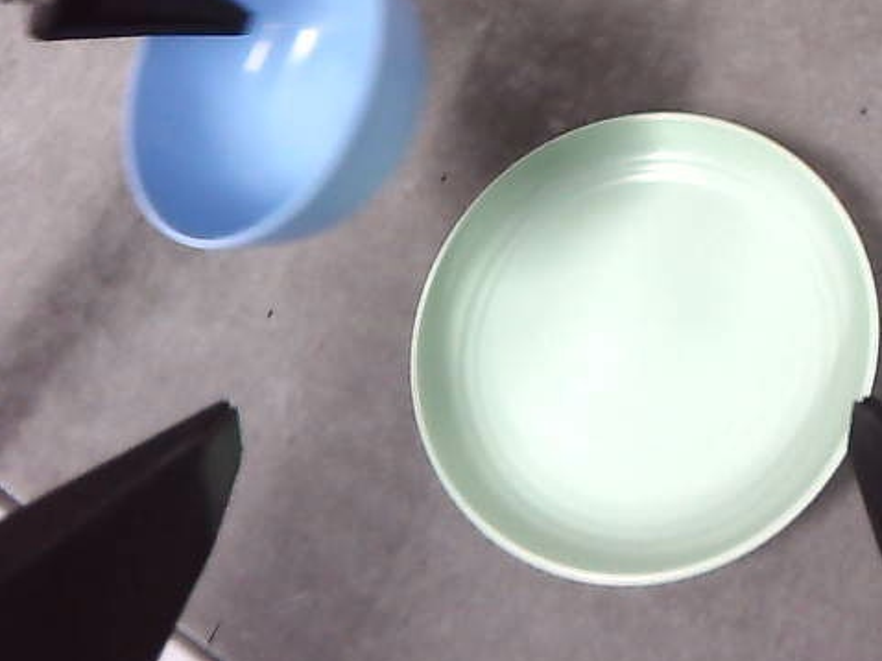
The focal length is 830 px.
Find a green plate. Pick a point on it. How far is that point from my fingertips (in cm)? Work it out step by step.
Where the fingertips would meet: pixel (550, 426), depth: about 12.3 cm
Green plate: pixel (646, 349), depth: about 35.5 cm
Forward = object depth - fingertip depth = 35.5 - 12.3 = 23.2 cm
Right of the fingertips: about 4.3 cm
Down from the fingertips: about 2.3 cm
Straight-line distance = sqrt(forward^2 + right^2 + down^2) = sqrt(23.2^2 + 4.3^2 + 2.3^2) = 23.7 cm
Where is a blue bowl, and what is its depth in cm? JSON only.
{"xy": [264, 132], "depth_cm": 37.0}
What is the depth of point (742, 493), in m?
0.315
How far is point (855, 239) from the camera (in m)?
0.316
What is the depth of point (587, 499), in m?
0.339
